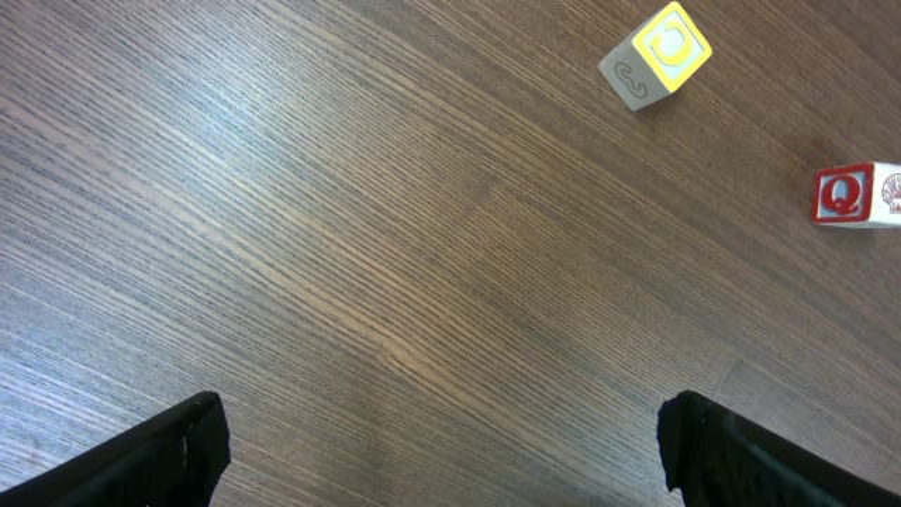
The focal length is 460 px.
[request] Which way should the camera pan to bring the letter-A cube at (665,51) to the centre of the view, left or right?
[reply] right
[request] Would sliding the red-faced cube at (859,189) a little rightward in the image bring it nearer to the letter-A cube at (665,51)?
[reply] no
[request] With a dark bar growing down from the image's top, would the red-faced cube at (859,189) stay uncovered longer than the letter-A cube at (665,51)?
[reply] yes
